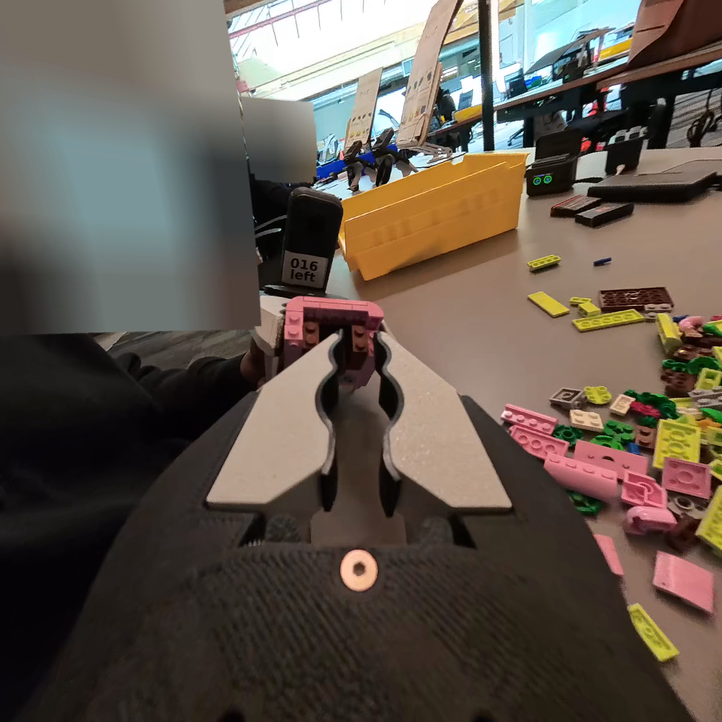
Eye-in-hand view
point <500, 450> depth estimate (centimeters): 7.6
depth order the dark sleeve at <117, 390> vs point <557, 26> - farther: point <557, 26>
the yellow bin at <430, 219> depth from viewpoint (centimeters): 46.0
